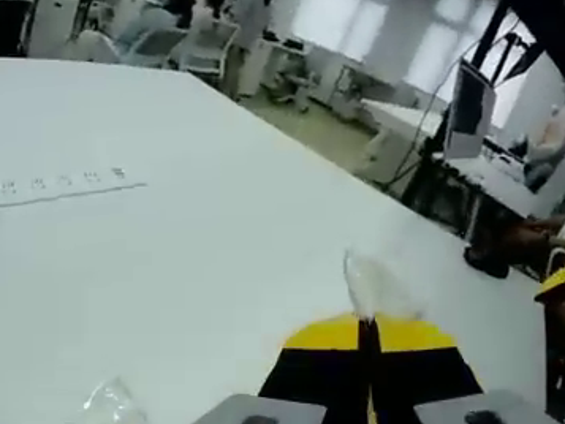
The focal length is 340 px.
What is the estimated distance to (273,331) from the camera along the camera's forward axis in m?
0.306

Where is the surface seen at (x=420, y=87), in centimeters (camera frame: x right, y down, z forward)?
(185.6, -169.8, 409.0)

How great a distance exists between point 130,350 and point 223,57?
10.215 feet

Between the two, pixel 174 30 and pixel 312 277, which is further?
pixel 174 30

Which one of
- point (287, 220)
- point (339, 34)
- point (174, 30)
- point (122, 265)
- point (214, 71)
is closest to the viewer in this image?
point (122, 265)

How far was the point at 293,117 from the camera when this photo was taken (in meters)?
4.024

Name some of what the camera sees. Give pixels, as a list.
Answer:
- socket strip [46,185]
- clear plastic bag [379,287]

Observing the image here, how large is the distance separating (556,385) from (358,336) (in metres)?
0.978

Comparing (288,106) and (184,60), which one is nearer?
(184,60)

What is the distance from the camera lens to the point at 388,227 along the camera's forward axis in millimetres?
566

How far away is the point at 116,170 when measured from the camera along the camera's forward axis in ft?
1.425

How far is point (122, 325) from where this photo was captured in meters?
0.252

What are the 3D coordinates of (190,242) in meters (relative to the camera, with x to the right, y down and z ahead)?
(-0.106, 0.037, 0.375)

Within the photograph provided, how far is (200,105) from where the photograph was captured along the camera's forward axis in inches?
31.19

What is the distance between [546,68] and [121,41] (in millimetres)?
4659

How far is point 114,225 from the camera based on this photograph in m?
0.347

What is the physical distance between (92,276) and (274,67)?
4643 millimetres

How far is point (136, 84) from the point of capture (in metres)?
0.763
